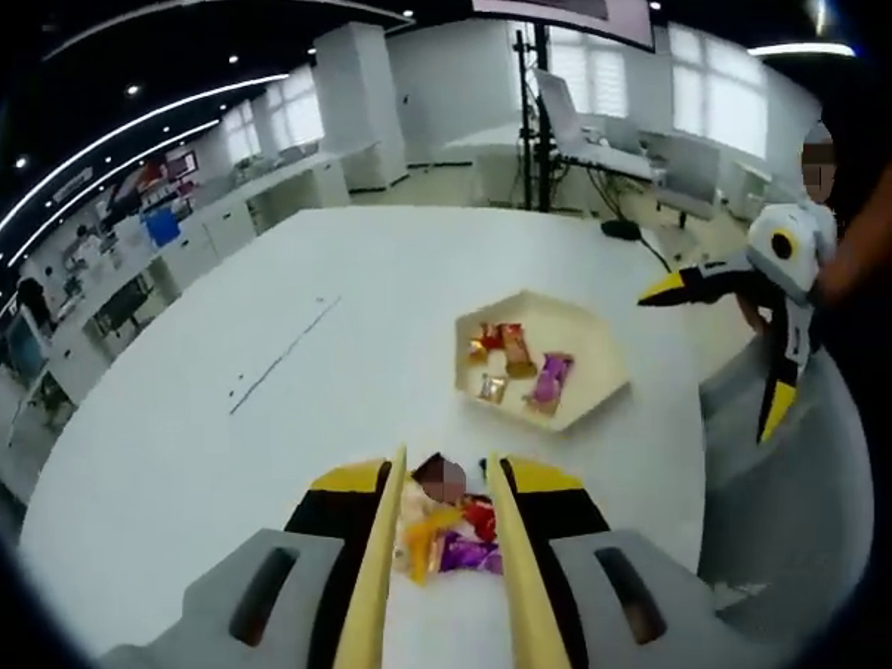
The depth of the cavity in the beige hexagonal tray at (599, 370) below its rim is 26 millimetres.
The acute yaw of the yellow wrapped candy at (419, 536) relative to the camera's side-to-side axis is 62 degrees.
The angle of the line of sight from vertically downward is 49 degrees.
